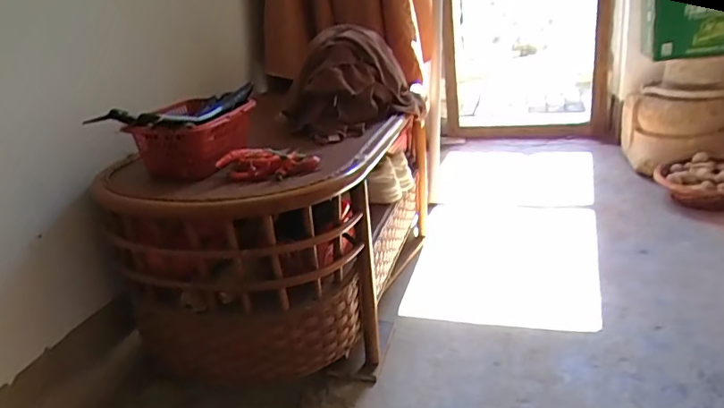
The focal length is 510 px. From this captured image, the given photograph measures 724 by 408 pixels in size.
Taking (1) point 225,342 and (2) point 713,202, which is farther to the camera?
(2) point 713,202

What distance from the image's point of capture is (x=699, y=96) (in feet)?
6.403

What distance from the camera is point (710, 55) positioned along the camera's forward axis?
1.903 metres

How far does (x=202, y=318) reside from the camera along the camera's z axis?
3.299ft

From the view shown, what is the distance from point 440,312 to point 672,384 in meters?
1.747

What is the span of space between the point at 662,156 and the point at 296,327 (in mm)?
1771

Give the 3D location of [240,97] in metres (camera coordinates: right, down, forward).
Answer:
(-0.293, -0.257, 1.234)

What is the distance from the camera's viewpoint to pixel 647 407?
103.8 cm

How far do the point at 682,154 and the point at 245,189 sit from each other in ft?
6.008

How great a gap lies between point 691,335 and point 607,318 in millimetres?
184

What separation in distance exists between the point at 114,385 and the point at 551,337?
1024 mm

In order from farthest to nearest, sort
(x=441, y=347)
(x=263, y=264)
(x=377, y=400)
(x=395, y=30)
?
1. (x=395, y=30)
2. (x=441, y=347)
3. (x=377, y=400)
4. (x=263, y=264)

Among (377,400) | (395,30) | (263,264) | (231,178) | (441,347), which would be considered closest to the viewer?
(263,264)

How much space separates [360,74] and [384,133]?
0.214 metres

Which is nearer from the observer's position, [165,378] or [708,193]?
[165,378]

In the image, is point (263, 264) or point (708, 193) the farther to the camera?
point (708, 193)

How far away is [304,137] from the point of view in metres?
1.265

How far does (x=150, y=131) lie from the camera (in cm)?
101.6

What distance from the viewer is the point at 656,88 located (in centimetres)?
199.2

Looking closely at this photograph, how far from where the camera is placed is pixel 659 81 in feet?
6.669

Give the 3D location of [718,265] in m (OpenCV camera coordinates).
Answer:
(1.023, 0.176, 1.463)

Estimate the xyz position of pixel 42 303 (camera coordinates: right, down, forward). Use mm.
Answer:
(-642, 200, 1023)

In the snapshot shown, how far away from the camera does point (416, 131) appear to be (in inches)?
69.79
